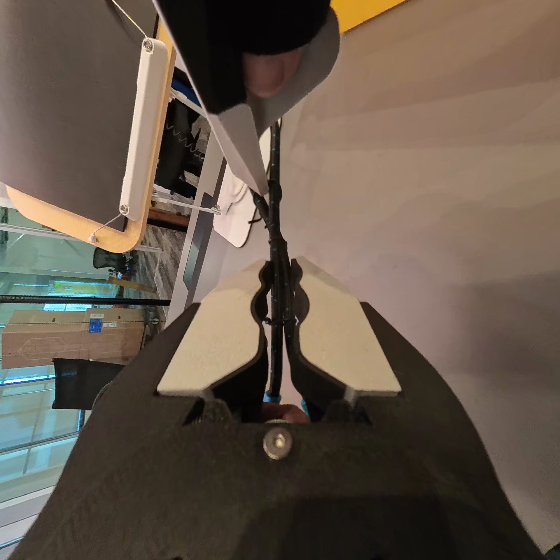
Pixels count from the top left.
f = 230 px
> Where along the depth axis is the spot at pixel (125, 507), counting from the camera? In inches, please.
1.6 inches.
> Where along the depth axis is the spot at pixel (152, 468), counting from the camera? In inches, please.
1.8 inches.
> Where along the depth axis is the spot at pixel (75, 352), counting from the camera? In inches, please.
125.7 inches.
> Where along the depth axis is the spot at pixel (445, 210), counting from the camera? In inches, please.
7.0 inches.
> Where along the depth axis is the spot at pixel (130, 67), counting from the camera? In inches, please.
11.3 inches.
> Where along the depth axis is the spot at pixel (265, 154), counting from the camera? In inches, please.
15.0 inches.
